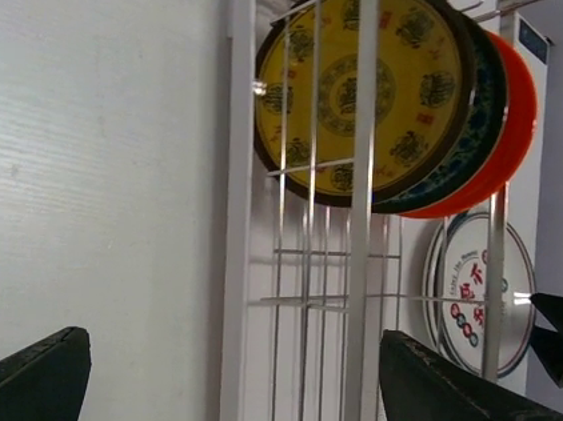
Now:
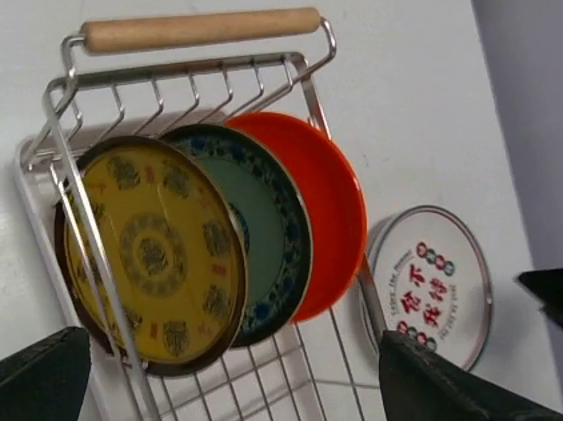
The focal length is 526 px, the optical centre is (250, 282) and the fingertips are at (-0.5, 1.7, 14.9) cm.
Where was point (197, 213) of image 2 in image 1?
[423, 63]
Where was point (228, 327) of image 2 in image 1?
[411, 174]
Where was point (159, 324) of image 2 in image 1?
[331, 161]
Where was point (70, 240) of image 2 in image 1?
[271, 60]
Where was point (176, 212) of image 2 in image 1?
[398, 59]
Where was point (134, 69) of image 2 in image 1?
out of view
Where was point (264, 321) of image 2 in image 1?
[419, 195]
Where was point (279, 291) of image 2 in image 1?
[444, 172]
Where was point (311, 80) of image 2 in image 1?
[513, 16]
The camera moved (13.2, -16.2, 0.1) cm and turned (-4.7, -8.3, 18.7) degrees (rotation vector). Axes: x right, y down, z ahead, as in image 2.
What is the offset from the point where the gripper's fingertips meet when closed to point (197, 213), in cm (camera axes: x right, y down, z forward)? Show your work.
Match in image 1: (423, 63)
Lens distortion: small
With the camera's turn undone = (423, 63) rotated by (4.7, 8.3, -18.7) degrees = (424, -64)
Shift in y = -64 - 213 = -277 px
Pixels from centre = -64 - 282 = -346 px
Depth = (focal length * move down - pixels from centre * move ahead) / shift = (526 * (-16.2) - (-346) * 0.1) / (-277) = (-8521.2 - (-34.6)) / (-277) = -8486.6 / (-277) = 30.6 cm
Right of the camera = (x - centre x) * depth / focal length = (197 - 250) * 30.6 / 526 = -3.1 cm
Down from the camera = (y - centre y) * depth / focal length = (213 - 282) * 30.6 / 526 = -4.0 cm
Offset = (right, down, depth) - fingertips = (-3.1, -4.0, 30.6) - (-0.5, 1.7, 14.9) = (-2.6, -5.7, 15.7) cm
If I closed now, would that point be between the fingertips? no
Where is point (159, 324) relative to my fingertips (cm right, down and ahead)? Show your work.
Match in image 1: (331, 161)
Lens distortion: small
With the camera's turn undone = (331, 161) rotated by (4.7, 8.3, -18.7) degrees = (360, 78)
Shift in y = 78 - 324 = -246 px
Pixels from centre = 78 - 282 = -204 px
Depth = (focal length * move down - pixels from centre * move ahead) / shift = (526 * (-16.2) - (-204) * 0.1) / (-246) = (-8521.2 - (-20.4)) / (-246) = -8500.8 / (-246) = 34.6 cm
Right of the camera = (x - centre x) * depth / focal length = (159 - 250) * 34.6 / 526 = -6.0 cm
Down from the camera = (y - centre y) * depth / focal length = (324 - 282) * 34.6 / 526 = 2.8 cm
Offset = (right, down, depth) - fingertips = (-6.0, 2.8, 34.6) - (-0.5, 1.7, 14.9) = (-5.5, 1.1, 19.7) cm
If I closed now, would that point be between the fingertips? no
